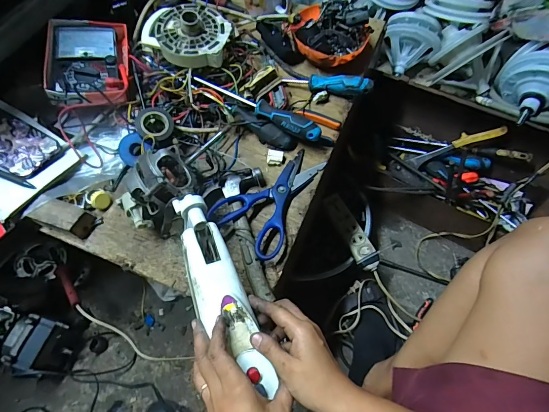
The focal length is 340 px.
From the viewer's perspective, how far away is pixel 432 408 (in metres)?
0.426

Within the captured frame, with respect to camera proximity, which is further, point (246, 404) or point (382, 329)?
point (382, 329)

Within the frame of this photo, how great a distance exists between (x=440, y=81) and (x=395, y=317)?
20.31 inches

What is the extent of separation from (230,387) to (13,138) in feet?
1.674

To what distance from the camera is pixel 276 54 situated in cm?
65.7

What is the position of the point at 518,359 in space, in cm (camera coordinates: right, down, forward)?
(27.7, 17.4, 38.9)

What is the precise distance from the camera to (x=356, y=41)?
605 mm

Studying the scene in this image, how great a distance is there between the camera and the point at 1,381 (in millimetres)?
733

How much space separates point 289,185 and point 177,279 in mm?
216

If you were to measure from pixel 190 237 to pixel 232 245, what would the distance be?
9.8cm

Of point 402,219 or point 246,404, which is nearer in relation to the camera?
point 246,404

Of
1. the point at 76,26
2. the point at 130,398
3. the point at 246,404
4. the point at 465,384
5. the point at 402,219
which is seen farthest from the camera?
the point at 402,219

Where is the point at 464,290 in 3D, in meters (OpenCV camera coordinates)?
(0.263, 0.117, 0.472)

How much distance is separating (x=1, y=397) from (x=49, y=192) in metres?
0.516

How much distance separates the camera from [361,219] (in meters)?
0.757

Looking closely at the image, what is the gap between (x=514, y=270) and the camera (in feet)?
1.332

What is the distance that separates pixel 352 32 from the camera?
0.600m

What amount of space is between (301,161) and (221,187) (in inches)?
5.45

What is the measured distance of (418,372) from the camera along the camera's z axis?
48.7 centimetres

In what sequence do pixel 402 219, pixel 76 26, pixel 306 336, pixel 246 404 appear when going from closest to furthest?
pixel 246 404
pixel 306 336
pixel 76 26
pixel 402 219

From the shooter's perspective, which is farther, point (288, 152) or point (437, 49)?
point (437, 49)

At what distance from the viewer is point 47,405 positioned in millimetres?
708

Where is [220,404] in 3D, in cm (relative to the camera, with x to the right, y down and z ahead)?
(-5.2, 19.2, 33.1)
